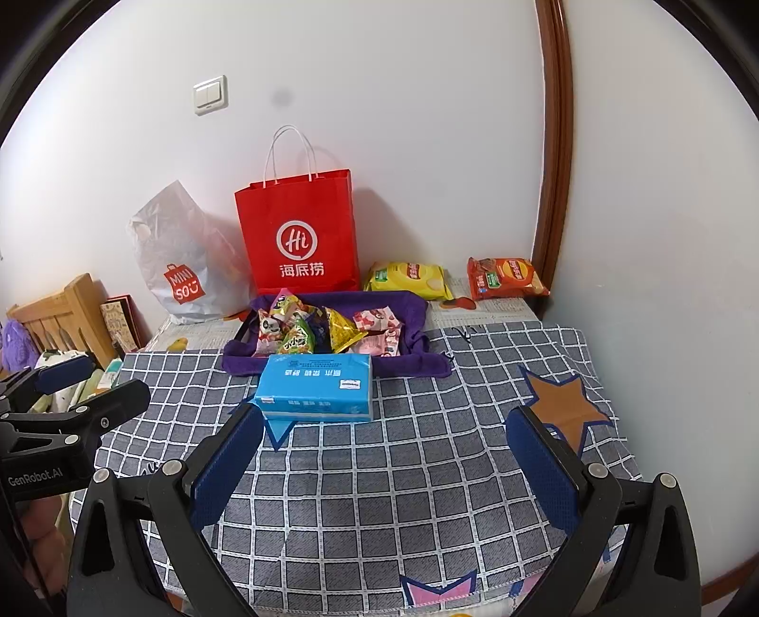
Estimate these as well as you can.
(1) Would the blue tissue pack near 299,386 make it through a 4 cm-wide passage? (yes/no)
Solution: no
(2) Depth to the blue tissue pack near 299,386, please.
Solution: 37 cm
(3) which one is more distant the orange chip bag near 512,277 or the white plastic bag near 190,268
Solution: the orange chip bag
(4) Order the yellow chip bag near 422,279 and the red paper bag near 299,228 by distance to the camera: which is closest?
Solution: the red paper bag
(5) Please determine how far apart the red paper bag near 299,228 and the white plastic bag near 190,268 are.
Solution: 25 cm
